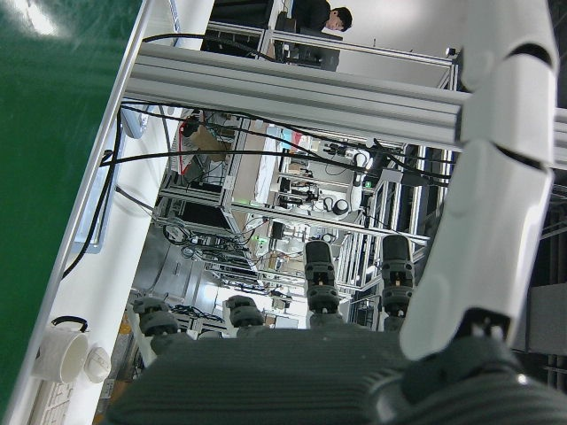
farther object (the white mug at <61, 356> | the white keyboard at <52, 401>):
The white keyboard.
